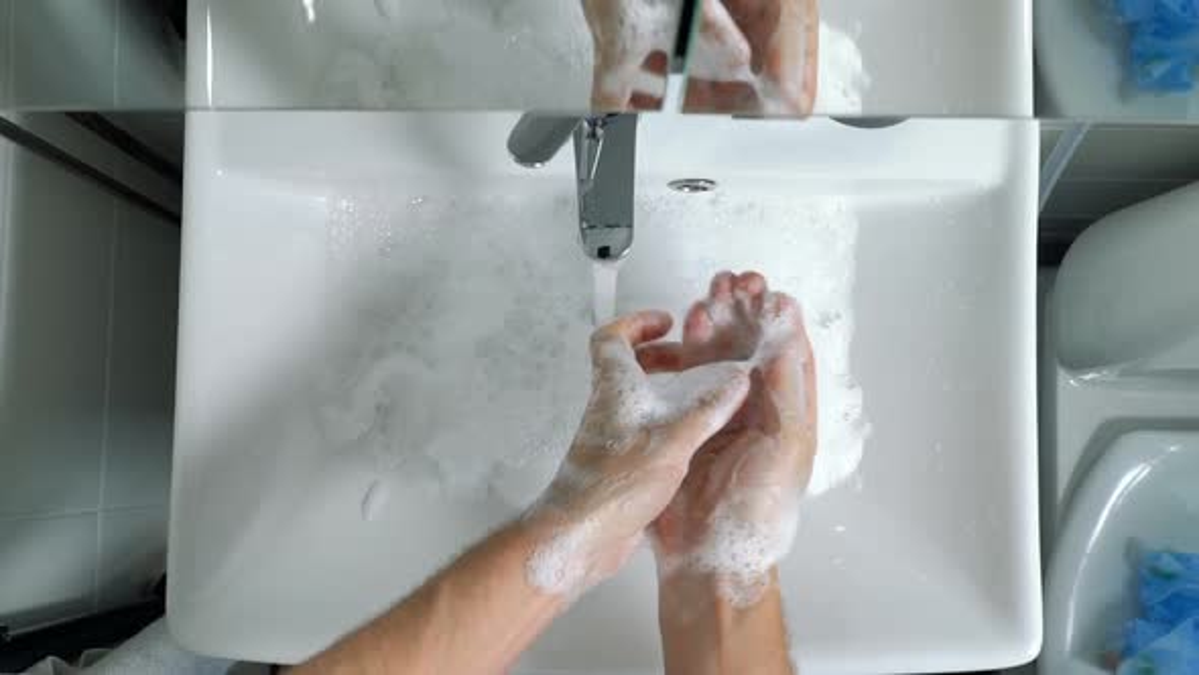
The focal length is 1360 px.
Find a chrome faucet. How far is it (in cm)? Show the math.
Location: (590, 171)
Opposite edges: (555, 116), (630, 247)
Apparent size = sqrt((630 - 555)^2 + (247 - 116)^2) = 151 px
True size ≈ 8.5 cm
Depth = focal length * true size / apparent size = 1360 * 8.5 / 151 = 76.6 cm
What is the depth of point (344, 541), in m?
0.823
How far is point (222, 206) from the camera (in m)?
0.810
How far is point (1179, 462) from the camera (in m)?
1.011
